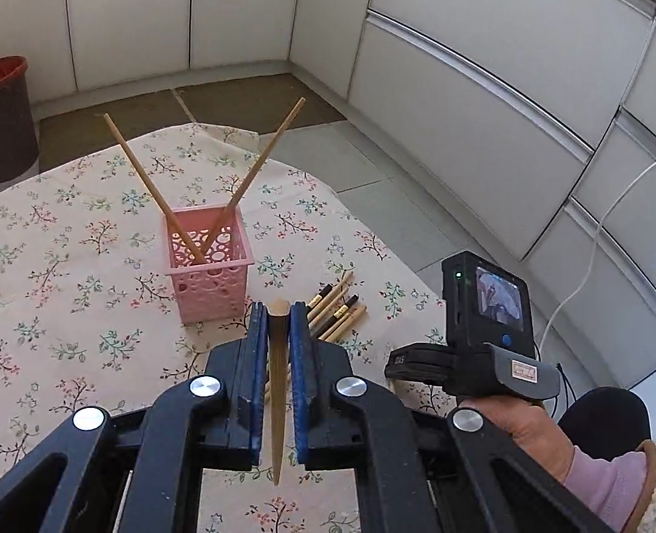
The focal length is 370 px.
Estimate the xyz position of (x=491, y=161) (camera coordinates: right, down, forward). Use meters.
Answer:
(0.390, -0.233, 0.796)

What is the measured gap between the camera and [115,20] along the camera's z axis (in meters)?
0.822

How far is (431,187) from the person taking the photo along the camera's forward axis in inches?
40.62

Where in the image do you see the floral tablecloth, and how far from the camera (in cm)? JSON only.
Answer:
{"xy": [51, 312], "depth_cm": 33.4}

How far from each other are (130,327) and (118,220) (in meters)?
0.163

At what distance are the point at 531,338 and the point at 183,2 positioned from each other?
1.252 metres

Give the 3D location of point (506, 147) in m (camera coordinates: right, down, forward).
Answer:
(0.409, -0.253, 0.746)

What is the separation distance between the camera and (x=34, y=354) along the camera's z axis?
29.9cm

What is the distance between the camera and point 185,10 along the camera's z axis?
0.932 meters

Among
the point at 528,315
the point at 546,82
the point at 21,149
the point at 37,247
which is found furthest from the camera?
the point at 21,149

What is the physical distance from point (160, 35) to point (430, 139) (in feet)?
2.980

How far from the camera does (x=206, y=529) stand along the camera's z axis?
25.2 cm

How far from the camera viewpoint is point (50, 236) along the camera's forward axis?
1.279 ft

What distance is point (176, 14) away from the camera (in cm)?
92.8

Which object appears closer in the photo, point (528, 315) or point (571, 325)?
point (528, 315)

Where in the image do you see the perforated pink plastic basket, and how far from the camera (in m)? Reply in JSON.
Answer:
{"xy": [209, 278], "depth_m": 0.323}

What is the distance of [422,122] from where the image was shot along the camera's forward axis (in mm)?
925

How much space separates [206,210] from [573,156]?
0.694m

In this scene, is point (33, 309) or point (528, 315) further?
point (33, 309)
